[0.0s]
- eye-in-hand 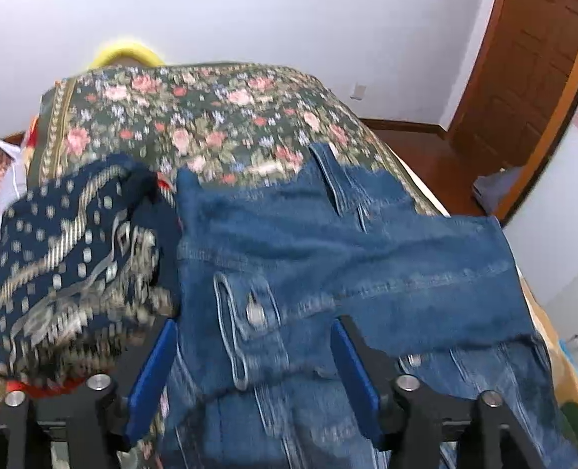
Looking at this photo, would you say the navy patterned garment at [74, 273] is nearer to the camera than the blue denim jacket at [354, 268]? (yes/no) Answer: Yes
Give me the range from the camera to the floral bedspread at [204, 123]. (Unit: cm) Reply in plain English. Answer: Its depth is about 53.8 centimetres.
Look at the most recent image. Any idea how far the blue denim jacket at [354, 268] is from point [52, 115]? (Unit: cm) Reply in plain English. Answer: Estimated: 53.6 centimetres.
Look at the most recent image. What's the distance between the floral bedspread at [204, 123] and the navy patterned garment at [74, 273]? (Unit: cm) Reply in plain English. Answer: Approximately 41.0 centimetres.
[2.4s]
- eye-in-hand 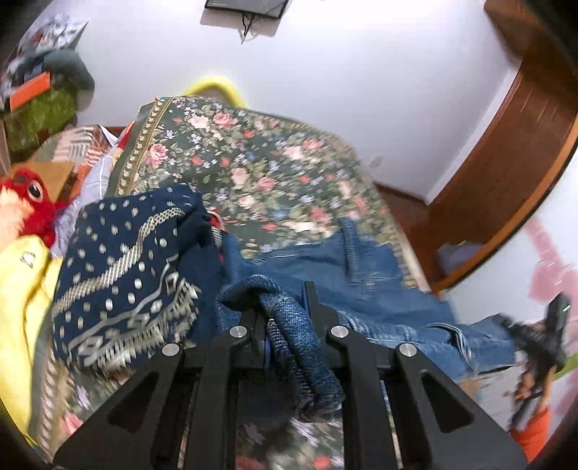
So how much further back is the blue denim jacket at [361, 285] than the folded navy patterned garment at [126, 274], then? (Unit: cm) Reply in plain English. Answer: By about 14.7 centimetres.
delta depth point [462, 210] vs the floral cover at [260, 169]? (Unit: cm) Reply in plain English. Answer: 99.9 centimetres, approximately.
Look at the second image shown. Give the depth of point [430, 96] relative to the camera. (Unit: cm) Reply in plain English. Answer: Maybe 110.7 centimetres.
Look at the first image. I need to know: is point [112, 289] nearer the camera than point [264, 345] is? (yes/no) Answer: Yes
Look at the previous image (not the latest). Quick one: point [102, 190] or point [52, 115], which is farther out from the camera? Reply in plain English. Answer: Point [52, 115].
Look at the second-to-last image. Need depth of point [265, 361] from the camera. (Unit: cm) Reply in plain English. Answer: It's roughly 23.8 centimetres from the lens.
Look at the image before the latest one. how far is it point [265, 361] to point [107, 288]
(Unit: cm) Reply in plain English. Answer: My estimate is 14.1 centimetres.
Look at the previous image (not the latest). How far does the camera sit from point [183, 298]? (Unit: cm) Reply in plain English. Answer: Somewhere near 21.8 centimetres.
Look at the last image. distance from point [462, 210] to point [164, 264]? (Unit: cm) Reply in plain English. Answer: roughly 209.4 centimetres
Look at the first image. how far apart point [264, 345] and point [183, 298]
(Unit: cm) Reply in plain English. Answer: roughly 7.8 centimetres
